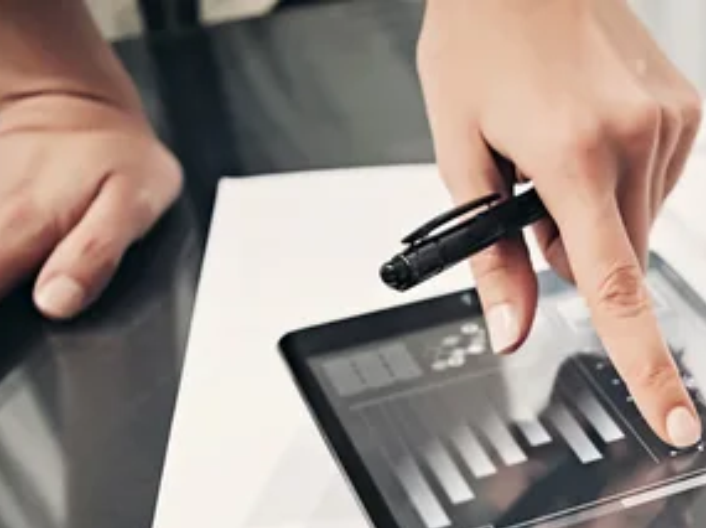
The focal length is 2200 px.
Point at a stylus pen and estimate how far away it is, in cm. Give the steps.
Position in the image: (459, 236)
Opposite edges: (382, 276), (538, 197)
Apparent size = √((538 − 382)² + (276 − 197)²) = 175 px
True size ≈ 5.3 cm
Distance from the camera = focal length × true size / apparent size = 2200 × 5.3 / 175 = 66.6 cm
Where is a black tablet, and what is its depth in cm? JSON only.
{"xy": [583, 487], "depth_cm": 62.0}
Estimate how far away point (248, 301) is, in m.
0.73
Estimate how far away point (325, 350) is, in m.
0.67
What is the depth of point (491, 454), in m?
0.63
